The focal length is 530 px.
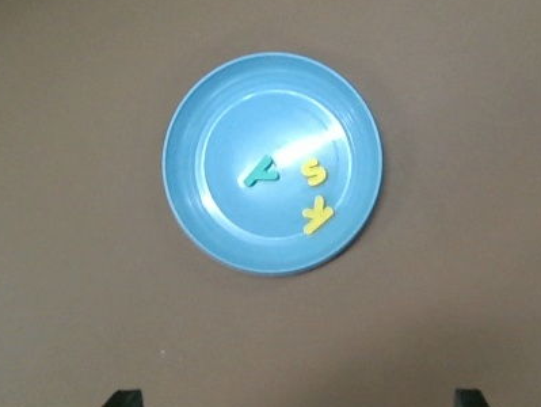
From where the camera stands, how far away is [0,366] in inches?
21.20

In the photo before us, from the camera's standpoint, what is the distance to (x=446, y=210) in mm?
469

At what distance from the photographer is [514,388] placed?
0.45 m

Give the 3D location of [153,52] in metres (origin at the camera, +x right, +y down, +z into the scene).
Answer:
(-0.111, -0.146, 0.522)

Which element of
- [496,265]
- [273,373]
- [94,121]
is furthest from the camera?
[94,121]

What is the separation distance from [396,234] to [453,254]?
2.18 inches

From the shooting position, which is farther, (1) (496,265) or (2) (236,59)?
(2) (236,59)

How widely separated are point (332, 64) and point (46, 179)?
298 millimetres

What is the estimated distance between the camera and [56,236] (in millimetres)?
533

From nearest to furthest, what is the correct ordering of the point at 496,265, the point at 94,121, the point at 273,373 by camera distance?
the point at 496,265
the point at 273,373
the point at 94,121

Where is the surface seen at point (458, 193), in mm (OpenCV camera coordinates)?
(174, -9, 468)

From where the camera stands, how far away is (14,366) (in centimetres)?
53.6

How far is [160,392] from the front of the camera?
1.674 ft

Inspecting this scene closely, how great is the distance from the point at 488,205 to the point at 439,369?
0.16m

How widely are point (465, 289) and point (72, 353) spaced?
14.84 inches

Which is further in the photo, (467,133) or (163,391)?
(163,391)

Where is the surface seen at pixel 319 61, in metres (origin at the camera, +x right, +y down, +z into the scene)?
(0.047, -0.134, 0.494)

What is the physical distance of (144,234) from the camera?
1.699ft

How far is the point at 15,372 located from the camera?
0.54 m

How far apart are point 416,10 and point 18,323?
1.591ft

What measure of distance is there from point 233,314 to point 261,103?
0.20 metres

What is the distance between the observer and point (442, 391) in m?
0.46

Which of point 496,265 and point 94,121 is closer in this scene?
point 496,265
